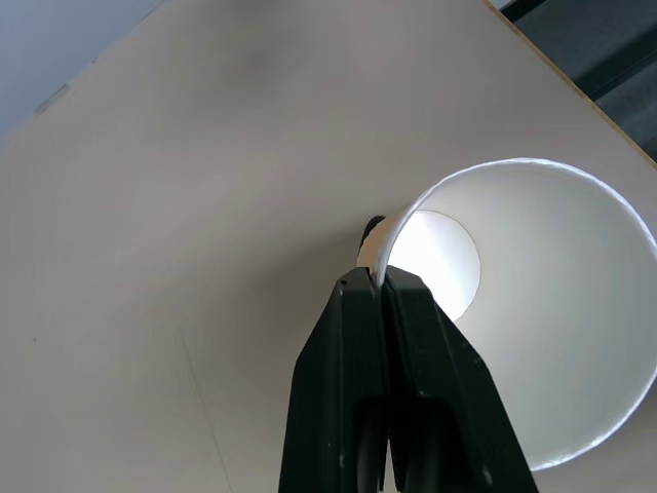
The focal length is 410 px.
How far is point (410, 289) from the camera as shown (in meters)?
0.07

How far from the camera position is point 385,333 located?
2.86 inches

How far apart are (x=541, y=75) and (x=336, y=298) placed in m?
0.33

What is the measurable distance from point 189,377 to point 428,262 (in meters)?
0.27

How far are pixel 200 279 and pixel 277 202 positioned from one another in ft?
0.33

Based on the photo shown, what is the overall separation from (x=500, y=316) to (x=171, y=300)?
1.029 feet

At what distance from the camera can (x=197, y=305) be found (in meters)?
0.37

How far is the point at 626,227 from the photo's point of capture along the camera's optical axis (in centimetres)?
9.0

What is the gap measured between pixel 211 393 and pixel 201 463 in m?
0.06

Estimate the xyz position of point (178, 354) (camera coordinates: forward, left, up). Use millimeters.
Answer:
(363, 136, -95)

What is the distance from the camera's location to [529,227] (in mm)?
127

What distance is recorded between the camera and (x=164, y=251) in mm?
396

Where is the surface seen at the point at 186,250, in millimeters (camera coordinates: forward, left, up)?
(387, 136, -1)

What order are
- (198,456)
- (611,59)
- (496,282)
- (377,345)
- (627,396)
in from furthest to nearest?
(611,59), (198,456), (496,282), (627,396), (377,345)

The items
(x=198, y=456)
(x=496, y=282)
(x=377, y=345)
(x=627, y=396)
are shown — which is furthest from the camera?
(x=198, y=456)

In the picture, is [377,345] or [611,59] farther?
[611,59]

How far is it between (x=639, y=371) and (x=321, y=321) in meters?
0.07

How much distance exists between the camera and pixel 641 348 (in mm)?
91

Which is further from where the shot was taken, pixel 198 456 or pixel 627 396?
pixel 198 456

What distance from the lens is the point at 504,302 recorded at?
5.81 inches

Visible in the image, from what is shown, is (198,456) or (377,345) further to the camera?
(198,456)

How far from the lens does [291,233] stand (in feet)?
1.15

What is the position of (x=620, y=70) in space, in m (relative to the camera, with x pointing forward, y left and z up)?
(0.963, -0.704, 0.433)
